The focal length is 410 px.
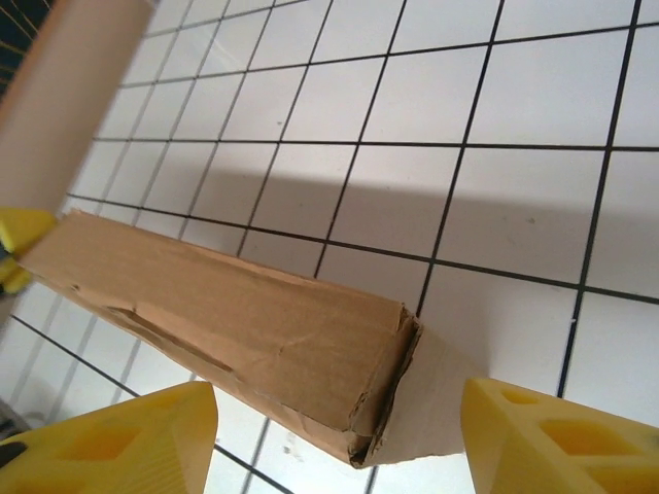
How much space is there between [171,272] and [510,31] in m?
0.336

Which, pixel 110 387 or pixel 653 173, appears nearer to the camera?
pixel 653 173

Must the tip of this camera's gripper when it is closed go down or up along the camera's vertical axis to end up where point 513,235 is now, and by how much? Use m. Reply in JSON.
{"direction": "up", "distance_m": 0.046}

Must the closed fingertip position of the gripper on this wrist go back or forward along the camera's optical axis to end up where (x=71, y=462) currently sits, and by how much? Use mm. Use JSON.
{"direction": "back", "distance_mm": 34}

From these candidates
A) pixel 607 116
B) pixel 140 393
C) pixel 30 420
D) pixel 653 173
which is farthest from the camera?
pixel 30 420

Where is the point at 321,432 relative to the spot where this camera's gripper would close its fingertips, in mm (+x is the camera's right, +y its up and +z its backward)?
(-5, -26, -43)

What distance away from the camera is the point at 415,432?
17.5cm

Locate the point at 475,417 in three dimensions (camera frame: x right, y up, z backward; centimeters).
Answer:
(3.0, -3.5, -8.4)

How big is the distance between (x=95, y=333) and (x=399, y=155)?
1.359ft

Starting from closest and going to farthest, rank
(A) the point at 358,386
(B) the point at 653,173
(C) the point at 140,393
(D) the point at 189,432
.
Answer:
(D) the point at 189,432
(A) the point at 358,386
(B) the point at 653,173
(C) the point at 140,393

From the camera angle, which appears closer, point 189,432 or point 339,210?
point 189,432

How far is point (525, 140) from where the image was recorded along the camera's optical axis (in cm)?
30.6

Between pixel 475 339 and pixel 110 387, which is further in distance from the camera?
pixel 110 387

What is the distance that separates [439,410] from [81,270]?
8.34 inches

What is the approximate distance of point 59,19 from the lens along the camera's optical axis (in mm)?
651

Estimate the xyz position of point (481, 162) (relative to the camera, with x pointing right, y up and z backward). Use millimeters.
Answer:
(120, 70, -318)

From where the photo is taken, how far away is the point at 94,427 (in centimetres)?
7.0

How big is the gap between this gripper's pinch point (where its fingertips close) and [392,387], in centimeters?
5.7

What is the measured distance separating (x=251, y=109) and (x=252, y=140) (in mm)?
47

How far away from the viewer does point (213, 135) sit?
1.651ft

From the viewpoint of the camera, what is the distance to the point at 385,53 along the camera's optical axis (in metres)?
0.406

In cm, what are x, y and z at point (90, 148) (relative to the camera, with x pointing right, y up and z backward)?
(-39.1, 16.8, -66.0)

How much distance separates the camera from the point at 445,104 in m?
0.352

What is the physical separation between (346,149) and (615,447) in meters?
0.353

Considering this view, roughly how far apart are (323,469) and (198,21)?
0.637 meters

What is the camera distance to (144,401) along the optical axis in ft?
0.258

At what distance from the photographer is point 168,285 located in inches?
7.88
